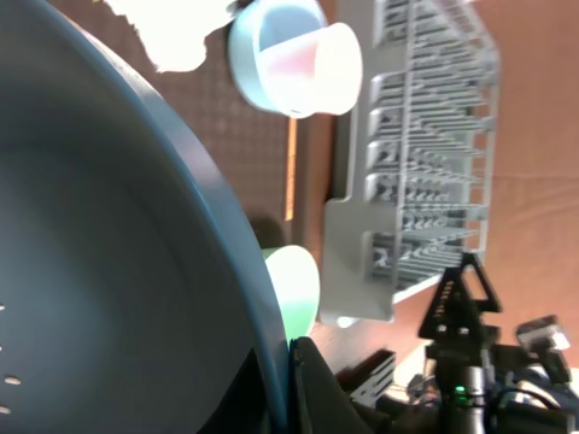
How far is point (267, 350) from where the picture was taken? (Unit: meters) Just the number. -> 0.068
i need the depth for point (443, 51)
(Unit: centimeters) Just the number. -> 67.0
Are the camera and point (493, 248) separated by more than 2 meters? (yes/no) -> no
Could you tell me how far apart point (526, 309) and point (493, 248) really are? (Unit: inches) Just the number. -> 6.1
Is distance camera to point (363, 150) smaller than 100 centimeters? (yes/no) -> yes
